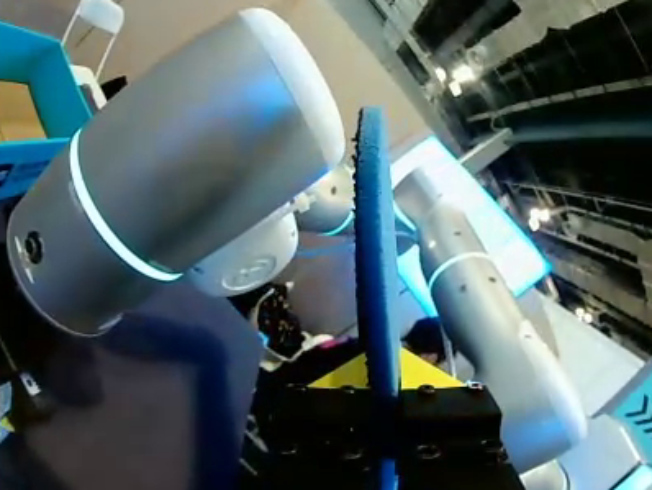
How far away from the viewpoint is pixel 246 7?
2025 mm

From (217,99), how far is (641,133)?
6.63 metres

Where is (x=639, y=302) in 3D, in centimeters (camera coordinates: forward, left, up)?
(573.8, -740.6, -162.3)

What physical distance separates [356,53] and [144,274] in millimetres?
2368

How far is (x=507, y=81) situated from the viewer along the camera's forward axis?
6723 mm

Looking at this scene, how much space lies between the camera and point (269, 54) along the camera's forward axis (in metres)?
0.12

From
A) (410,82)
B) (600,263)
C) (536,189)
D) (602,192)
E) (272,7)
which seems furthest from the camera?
(410,82)

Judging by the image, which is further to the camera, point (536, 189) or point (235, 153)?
point (536, 189)

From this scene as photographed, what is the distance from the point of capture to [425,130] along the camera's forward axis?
2.11 metres

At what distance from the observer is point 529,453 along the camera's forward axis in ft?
0.76

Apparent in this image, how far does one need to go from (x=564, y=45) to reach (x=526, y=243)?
19.290 feet

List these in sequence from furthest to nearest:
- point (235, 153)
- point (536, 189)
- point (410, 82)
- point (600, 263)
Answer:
point (410, 82) > point (536, 189) > point (600, 263) > point (235, 153)

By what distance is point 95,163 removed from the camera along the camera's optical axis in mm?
121

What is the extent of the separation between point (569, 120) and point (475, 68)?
110.91 inches

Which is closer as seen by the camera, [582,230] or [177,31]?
[177,31]

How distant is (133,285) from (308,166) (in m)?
0.10

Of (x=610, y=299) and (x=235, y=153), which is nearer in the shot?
(x=235, y=153)

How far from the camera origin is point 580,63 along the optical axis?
449.6 cm

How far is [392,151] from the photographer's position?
2115 mm

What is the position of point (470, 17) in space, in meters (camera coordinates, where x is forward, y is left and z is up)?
(6.041, -3.048, 5.123)

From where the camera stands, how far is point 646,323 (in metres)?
5.58

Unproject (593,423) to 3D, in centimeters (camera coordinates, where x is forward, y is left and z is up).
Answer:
(36.9, -39.7, -29.9)

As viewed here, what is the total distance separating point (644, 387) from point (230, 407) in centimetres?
214.6
